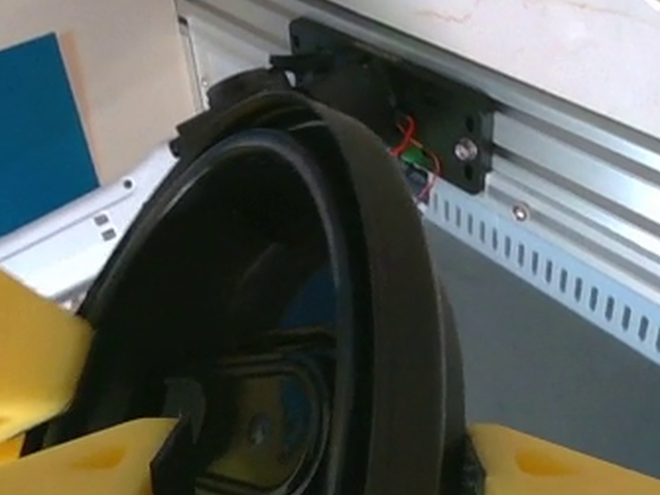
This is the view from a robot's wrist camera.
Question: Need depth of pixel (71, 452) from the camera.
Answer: The depth is 81 millimetres.

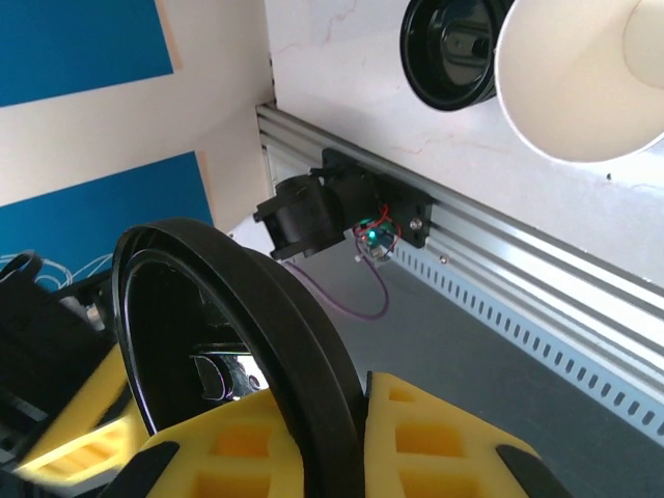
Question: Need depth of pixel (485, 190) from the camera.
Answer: The depth is 377 millimetres.

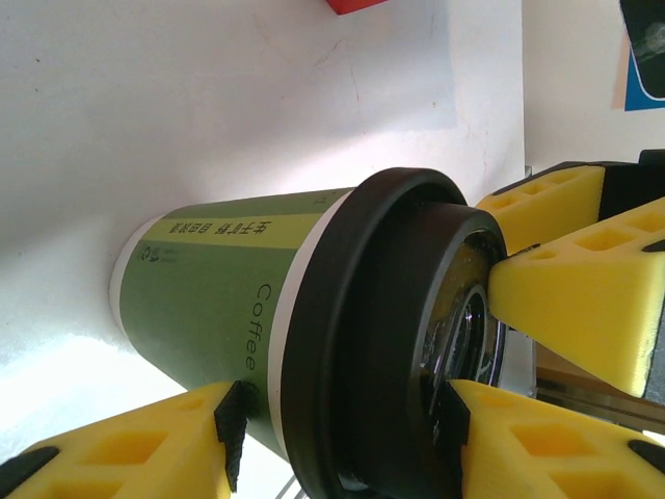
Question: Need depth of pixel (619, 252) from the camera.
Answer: The depth is 95 millimetres.

